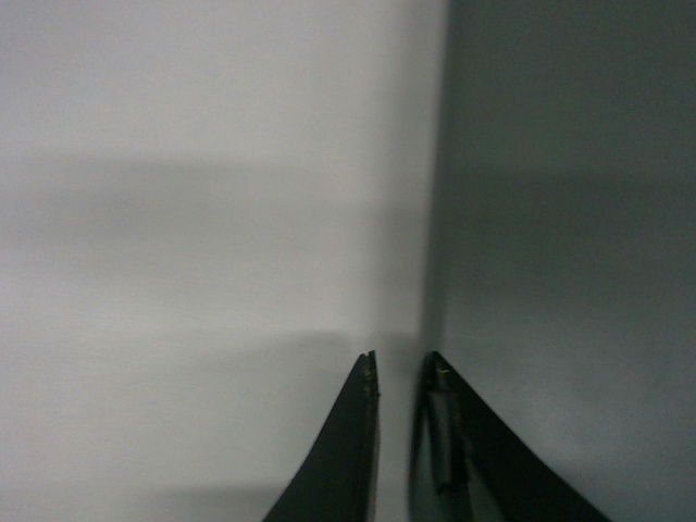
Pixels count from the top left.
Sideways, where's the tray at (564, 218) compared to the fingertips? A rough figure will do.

right: 0.04 meters

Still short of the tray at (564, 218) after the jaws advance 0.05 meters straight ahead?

no

